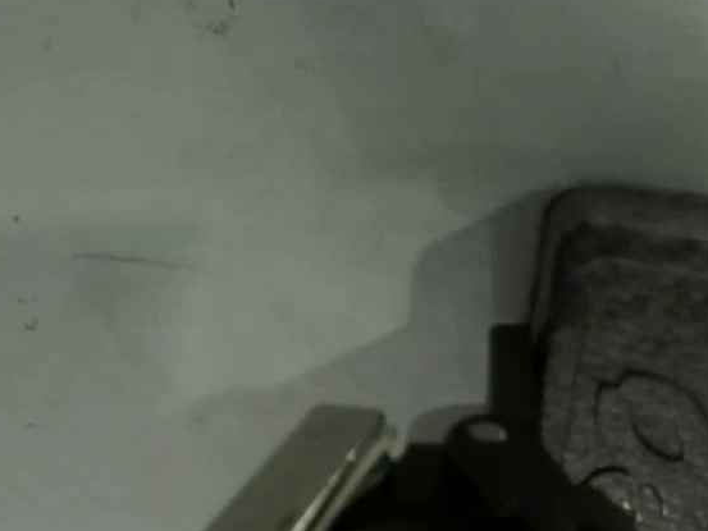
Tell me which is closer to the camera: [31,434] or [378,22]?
[378,22]

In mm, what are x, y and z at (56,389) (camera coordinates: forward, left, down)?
(207, 60, 26)

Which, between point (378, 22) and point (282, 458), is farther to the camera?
point (378, 22)

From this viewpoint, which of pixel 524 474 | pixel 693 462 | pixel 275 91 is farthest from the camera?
pixel 275 91

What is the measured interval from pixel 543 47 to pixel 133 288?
0.307 feet

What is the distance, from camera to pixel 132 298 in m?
0.197

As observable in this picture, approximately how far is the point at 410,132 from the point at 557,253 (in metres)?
0.040

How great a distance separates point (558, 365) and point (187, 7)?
0.306 feet

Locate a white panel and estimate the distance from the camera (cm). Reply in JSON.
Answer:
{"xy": [213, 204], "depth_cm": 18.7}

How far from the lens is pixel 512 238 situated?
6.82 inches

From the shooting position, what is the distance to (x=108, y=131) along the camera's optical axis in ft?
0.619

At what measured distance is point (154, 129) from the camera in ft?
0.611

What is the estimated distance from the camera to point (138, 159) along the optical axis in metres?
0.189

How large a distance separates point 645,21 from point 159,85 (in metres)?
0.090

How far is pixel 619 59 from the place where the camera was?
0.160m

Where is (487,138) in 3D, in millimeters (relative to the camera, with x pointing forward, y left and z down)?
(170, -24, -23)

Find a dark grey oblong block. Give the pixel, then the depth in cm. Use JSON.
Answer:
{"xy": [685, 334], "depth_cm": 14.3}

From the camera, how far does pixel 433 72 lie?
16.9cm

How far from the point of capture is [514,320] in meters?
0.178
